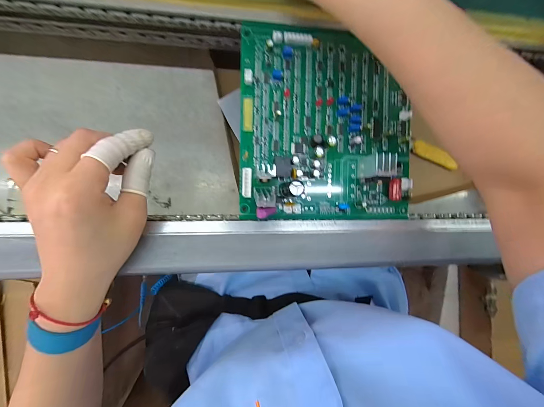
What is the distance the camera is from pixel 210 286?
399 millimetres

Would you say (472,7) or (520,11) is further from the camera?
(472,7)

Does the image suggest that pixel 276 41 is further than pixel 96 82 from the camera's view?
No

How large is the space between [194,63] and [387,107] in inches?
9.89

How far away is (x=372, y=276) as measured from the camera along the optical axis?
0.392 meters

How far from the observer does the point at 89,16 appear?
234mm

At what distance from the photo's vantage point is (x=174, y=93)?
33.5 cm

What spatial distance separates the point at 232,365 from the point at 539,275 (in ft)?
0.740

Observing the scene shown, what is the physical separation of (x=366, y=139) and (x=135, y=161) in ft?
0.712

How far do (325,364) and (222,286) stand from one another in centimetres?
22.3

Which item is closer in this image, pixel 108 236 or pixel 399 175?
pixel 108 236

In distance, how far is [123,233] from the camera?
0.612 feet

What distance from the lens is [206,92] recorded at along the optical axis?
1.101ft

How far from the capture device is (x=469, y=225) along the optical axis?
275 mm

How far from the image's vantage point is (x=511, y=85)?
0.165 m

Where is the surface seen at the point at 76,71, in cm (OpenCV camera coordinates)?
(-24.2, -16.3, 31.7)

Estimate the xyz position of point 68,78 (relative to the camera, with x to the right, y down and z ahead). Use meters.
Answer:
(-0.252, -0.154, 0.317)

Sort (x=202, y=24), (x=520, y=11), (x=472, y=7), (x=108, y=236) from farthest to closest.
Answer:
(x=472, y=7) > (x=520, y=11) > (x=202, y=24) > (x=108, y=236)

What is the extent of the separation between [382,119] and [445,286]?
0.484 meters

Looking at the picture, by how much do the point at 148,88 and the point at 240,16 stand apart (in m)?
0.158

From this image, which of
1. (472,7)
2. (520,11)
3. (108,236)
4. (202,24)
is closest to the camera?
(108,236)

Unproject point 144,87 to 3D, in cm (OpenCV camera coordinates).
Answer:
(-16.4, -15.0, 33.0)

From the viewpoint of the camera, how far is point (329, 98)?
0.259 m
